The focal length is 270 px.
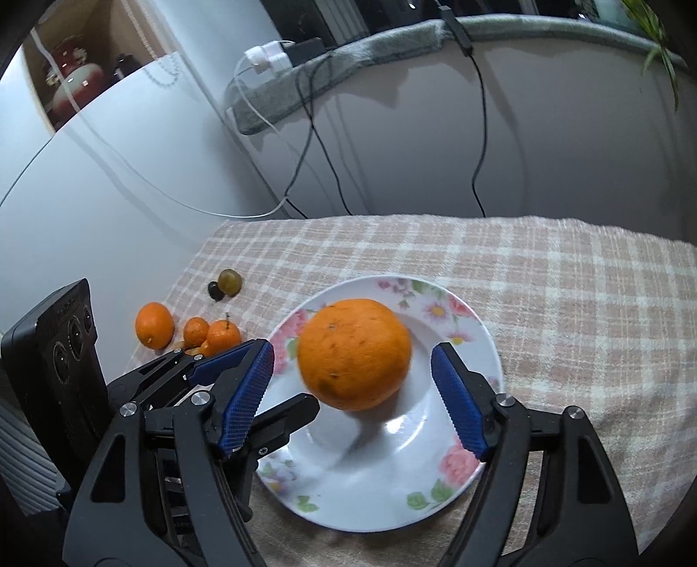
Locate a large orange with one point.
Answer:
(355, 353)

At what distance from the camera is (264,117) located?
1.389 ft

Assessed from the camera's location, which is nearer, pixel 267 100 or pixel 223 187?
pixel 267 100

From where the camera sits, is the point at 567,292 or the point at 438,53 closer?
the point at 567,292

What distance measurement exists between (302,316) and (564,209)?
41.9 cm

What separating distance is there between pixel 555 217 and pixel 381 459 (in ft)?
1.407

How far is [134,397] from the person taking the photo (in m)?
0.114

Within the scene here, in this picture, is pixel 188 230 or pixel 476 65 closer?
pixel 476 65

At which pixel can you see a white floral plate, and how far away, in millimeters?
[392, 470], 133 millimeters

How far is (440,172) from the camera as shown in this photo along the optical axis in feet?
1.294

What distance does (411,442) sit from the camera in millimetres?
145

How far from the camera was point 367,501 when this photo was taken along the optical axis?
0.375 feet

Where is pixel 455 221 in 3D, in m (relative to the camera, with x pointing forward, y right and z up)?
(0.261, 0.110, 0.056)

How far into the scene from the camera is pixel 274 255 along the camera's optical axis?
1.131ft

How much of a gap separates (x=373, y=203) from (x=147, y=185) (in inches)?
17.67

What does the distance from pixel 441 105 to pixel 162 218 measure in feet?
1.683

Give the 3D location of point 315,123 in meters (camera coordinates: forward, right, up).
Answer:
(0.414, -0.061, 0.266)

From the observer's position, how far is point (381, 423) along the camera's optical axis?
16.2 centimetres

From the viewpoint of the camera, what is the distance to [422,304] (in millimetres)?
185
